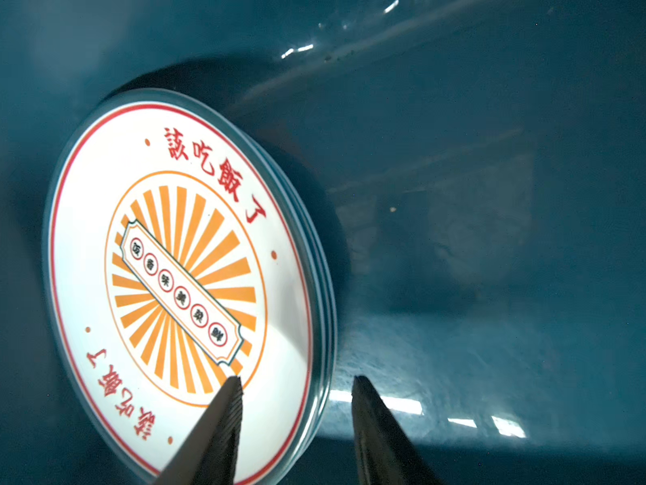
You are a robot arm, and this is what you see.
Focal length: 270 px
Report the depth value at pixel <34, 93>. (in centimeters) 11.1 cm
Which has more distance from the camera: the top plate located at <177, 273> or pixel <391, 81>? the top plate located at <177, 273>
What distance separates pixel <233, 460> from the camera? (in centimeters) 8.3 cm
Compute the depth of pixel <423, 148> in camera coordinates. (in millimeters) 107 mm
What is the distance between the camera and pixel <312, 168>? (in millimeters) 122 mm
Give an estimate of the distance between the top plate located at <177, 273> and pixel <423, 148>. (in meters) 0.121 m
